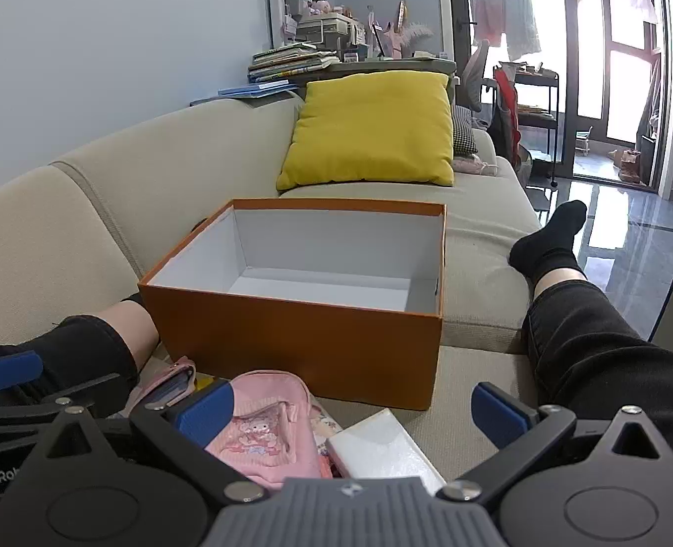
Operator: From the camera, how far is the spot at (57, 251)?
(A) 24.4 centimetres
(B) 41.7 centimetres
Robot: (B) 41.7 centimetres
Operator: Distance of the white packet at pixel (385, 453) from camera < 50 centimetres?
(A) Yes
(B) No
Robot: (A) Yes
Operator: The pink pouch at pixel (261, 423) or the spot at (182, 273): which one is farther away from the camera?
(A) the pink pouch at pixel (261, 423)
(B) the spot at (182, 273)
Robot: (B) the spot at (182, 273)
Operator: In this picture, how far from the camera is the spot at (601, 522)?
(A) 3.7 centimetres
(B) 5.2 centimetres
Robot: (A) 3.7 centimetres
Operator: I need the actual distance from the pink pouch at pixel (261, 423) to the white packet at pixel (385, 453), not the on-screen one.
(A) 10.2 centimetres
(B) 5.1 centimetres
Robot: (A) 10.2 centimetres
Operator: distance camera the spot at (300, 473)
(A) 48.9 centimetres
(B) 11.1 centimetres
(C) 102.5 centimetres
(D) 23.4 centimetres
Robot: (D) 23.4 centimetres
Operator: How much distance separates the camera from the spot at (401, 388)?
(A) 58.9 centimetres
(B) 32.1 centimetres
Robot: (B) 32.1 centimetres
